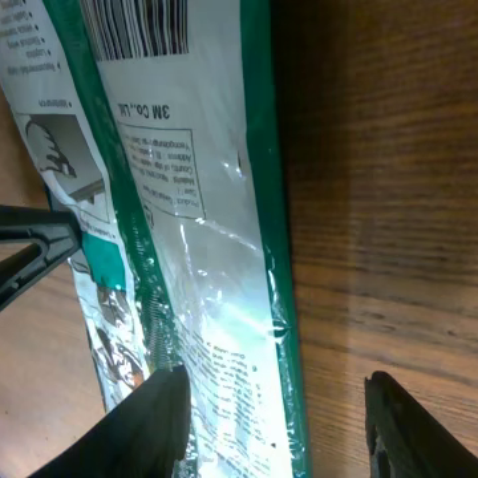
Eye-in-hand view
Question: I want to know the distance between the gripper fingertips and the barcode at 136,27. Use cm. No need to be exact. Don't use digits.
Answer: nine centimetres

